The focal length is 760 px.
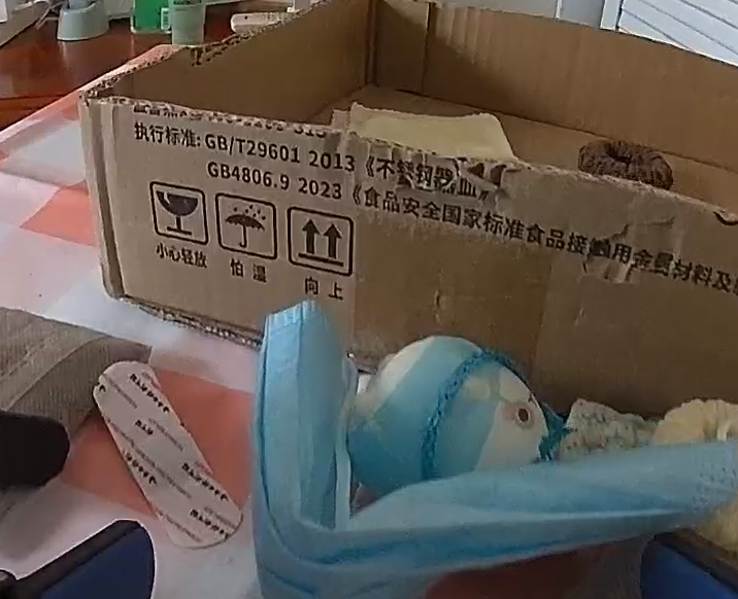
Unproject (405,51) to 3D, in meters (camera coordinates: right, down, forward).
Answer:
(0.020, -0.144, 0.431)

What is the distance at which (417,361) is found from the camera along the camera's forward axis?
0.177m

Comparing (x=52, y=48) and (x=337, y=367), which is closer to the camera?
(x=337, y=367)

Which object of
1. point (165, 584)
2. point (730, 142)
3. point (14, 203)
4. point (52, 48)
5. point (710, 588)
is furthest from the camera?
point (52, 48)

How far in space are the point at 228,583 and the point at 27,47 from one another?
762mm

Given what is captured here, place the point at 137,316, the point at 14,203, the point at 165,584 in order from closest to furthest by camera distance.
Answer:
the point at 165,584 → the point at 137,316 → the point at 14,203

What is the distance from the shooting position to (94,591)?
0.349 ft

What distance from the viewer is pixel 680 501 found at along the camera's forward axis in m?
0.134

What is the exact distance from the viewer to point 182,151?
22.2 cm

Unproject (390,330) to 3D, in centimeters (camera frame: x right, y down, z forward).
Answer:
(0.6, 0.9, 22.9)

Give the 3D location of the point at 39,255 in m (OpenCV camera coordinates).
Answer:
(-0.136, -0.020, 0.298)

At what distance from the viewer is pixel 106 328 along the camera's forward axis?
0.851ft

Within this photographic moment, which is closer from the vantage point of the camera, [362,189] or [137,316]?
[362,189]

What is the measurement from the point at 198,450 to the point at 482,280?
0.092 metres

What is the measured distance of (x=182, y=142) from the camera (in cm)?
22.0

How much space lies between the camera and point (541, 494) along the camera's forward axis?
5.18 inches

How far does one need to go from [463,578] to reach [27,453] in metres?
0.114

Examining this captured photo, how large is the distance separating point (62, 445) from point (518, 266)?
0.431 ft

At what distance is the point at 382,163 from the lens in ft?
0.663

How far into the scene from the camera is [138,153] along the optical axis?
0.747 feet

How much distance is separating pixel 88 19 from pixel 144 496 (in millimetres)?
736

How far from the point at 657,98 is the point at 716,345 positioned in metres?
0.246

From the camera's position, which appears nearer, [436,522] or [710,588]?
[710,588]
